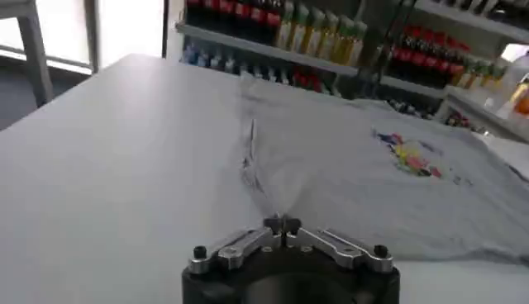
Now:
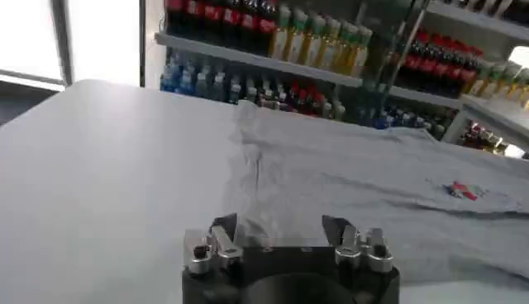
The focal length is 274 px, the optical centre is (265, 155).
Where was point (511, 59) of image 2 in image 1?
[503, 55]
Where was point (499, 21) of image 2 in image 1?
[486, 19]
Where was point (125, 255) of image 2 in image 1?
[172, 138]
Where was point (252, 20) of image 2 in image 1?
[260, 13]
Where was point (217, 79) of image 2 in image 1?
[228, 65]
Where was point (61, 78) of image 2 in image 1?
[88, 63]
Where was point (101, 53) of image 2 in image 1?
[124, 40]
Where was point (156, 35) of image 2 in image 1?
[176, 24]
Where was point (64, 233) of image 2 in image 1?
[139, 126]
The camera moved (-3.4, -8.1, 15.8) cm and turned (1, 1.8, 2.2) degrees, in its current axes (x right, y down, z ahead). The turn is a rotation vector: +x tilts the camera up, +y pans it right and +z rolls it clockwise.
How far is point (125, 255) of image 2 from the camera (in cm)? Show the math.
In image 1: (172, 138)
Lens distortion: small
With the camera's turn undone = (172, 138) rotated by (-1, -1.8, -2.2) degrees = (162, 146)
Parallax in y = 146 − 255 = -109 px
Pixels from centre = 146 − 155 = -9 px
Depth = (focal length × move down − pixels from centre × move ahead) / parallax = (274 × (-8.1) − (-9) × 15.8) / (-109) = (-2219.4 − (-142.2)) / (-109) = -2077.2 / (-109) = 19.1 cm
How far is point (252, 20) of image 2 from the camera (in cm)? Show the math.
In image 1: (260, 13)
Lens distortion: small
With the camera's turn undone = (260, 13) rotated by (-1, -1.8, -2.2) degrees = (246, 19)
Parallax in x = 246 − 252 = -6 px, too small to triangulate
Estimated depth ≈ 106.3 cm
